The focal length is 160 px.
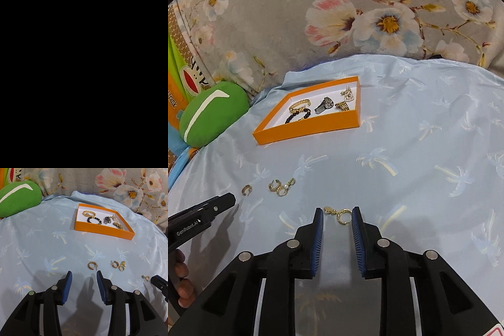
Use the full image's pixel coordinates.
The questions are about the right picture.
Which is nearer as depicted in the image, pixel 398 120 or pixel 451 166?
pixel 451 166

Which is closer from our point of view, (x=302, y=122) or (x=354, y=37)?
(x=302, y=122)

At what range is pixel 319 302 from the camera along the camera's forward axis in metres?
0.092

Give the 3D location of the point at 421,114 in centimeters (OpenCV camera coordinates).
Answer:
(13.9, -8.8, 22.5)

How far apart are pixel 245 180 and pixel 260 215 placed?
88 millimetres

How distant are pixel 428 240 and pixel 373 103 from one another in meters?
0.263

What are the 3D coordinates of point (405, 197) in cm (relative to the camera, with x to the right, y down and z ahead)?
(6.6, 2.8, 14.0)

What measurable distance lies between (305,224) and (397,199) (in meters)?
0.093

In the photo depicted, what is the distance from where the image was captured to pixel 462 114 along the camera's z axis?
193 mm

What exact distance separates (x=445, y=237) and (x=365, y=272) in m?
0.088

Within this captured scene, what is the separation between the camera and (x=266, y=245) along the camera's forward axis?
0.460 ft

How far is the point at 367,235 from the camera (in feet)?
0.273

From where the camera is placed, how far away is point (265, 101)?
0.500 metres

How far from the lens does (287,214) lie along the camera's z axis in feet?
0.539

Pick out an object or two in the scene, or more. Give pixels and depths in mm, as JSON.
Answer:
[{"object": "gold charm earring", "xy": [341, 215], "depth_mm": 147}]

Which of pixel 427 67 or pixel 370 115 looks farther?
pixel 427 67

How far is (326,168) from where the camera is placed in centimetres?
20.0

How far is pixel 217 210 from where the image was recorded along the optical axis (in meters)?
0.140
